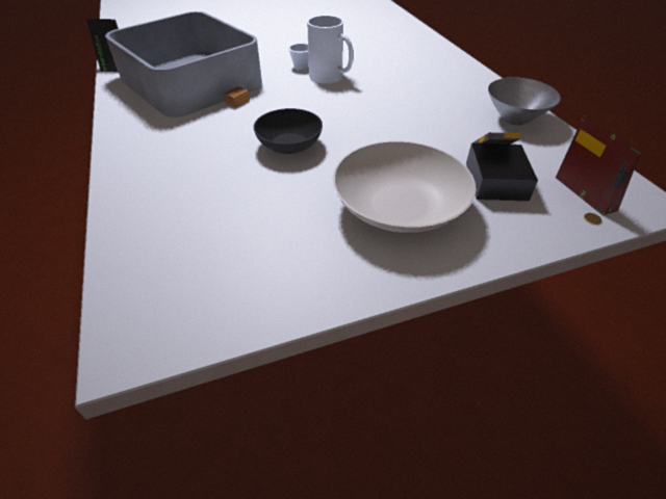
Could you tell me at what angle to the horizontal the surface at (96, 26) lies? approx. 77 degrees
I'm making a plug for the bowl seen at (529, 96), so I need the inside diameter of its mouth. approx. 0.12 metres
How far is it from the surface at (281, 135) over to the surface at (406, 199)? approx. 0.26 metres
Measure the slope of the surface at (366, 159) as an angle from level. approx. 52 degrees
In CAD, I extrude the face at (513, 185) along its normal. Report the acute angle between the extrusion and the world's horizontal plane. approx. 1 degree
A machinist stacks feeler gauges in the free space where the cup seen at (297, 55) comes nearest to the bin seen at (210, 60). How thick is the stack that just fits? approx. 0.08 metres
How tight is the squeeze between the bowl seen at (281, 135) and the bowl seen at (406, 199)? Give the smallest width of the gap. approx. 0.08 metres
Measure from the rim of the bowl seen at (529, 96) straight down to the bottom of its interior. approx. 0.04 metres
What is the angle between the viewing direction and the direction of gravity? approx. 44 degrees
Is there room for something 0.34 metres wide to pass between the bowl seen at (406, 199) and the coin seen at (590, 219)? no
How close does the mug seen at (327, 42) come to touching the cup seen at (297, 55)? approx. 0.01 metres
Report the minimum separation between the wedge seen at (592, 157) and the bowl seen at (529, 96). approx. 0.11 metres
